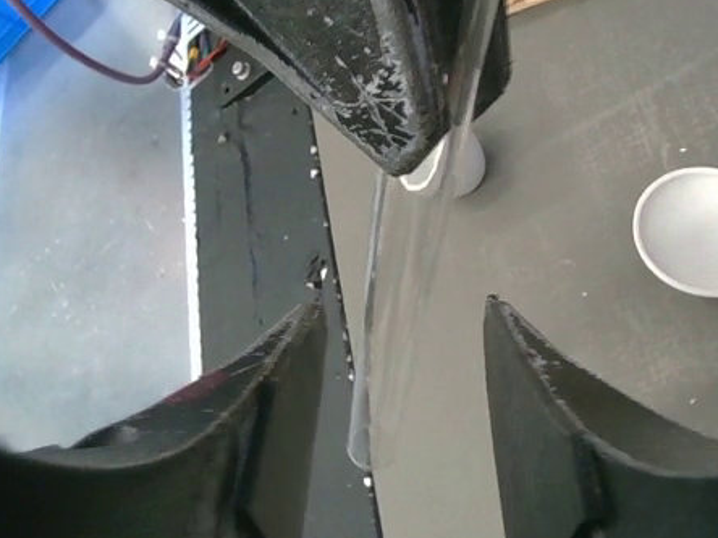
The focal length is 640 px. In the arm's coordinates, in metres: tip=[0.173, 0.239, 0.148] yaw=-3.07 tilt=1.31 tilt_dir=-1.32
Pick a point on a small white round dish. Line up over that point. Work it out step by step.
Small white round dish: at (705, 226)
Where the gripper would land: (601, 386)
Offset right in the picture ≈ 0.050 m
Offset up in the picture ≈ 0.055 m
Picture right, in the arm's axes = (cos(yaw), sin(yaw)) = (cos(-3.07), sin(-3.07)) = (-0.997, -0.072)
Picture up, in the arm's axes = (-sin(yaw), cos(yaw)) = (0.072, -0.997)
Move = offset right * picture right + offset up * picture up = 0.050 * (-0.997, -0.072) + 0.055 * (0.072, -0.997) = (-0.046, -0.058) m
Goal = tip + move = (0.173, 0.239) + (-0.046, -0.058) = (0.127, 0.181) m
Length of the move = sqrt((-0.046)^2 + (-0.058)^2) = 0.074 m
Lined up already (within 0.02 m)? 0.074 >= 0.02, so no
